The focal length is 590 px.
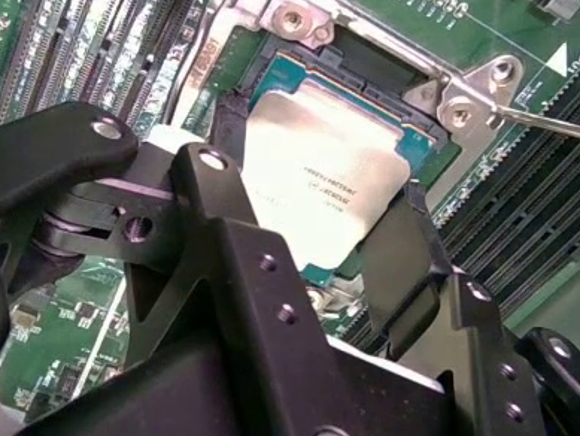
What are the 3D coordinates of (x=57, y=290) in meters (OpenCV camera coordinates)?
(-0.072, 0.023, 0.181)

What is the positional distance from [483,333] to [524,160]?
0.215 feet

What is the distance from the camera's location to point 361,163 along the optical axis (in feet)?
0.47

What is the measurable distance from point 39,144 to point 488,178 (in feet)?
0.37

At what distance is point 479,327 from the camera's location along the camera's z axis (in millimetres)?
106

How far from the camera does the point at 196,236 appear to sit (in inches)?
3.68

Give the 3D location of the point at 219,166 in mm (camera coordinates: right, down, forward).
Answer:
(-13, -10, 109)

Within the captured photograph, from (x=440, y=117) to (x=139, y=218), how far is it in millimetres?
77

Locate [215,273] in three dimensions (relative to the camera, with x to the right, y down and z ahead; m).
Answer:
(-0.011, 0.008, 0.084)

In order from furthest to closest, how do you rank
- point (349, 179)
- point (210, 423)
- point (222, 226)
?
1. point (349, 179)
2. point (222, 226)
3. point (210, 423)

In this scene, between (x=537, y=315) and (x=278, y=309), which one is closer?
(x=278, y=309)

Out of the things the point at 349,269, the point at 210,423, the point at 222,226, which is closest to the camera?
the point at 210,423

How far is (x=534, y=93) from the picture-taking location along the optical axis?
0.476ft

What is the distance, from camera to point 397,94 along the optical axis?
14.4 cm

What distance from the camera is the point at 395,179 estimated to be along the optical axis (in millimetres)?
147

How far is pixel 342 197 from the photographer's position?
0.15m

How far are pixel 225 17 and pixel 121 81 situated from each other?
30 millimetres

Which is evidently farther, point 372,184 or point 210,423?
point 372,184

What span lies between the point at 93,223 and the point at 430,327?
67mm

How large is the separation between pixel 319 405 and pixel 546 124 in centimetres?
9.0

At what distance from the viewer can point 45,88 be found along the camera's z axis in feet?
0.45

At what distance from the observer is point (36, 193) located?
0.08m

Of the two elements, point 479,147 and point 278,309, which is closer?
point 278,309
